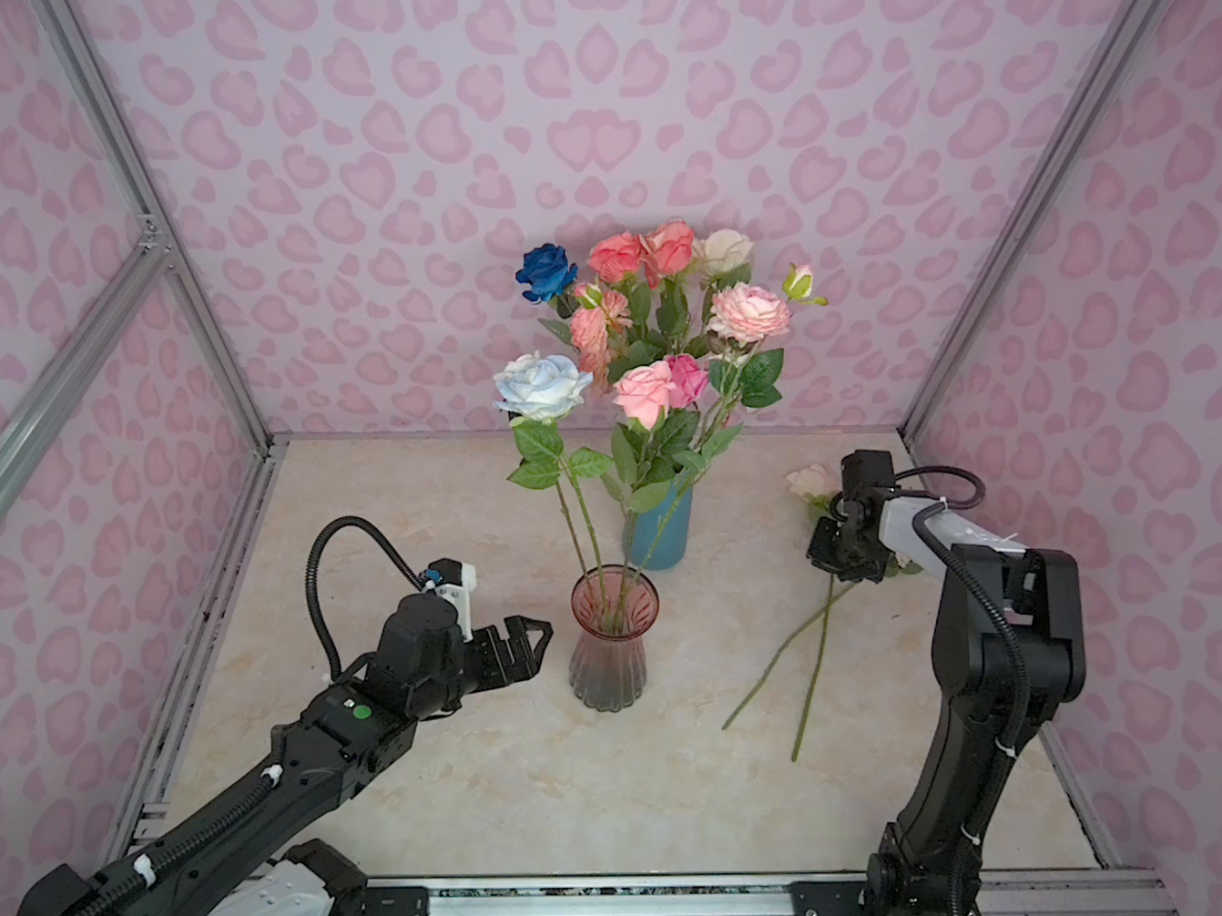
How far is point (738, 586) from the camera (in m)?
1.032
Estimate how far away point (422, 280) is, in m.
1.036
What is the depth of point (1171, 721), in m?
0.767
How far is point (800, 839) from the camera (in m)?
0.811
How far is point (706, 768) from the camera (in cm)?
85.9
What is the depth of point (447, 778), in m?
0.854
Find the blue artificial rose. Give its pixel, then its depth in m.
(548, 273), 0.793 m
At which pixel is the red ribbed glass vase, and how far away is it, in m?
(613, 605), 0.822 m
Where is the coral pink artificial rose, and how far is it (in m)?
(614, 257), 0.814 m
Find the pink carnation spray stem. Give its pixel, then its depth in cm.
(593, 326), 76.3 cm
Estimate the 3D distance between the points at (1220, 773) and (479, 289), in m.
1.066
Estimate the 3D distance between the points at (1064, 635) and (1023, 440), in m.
0.569
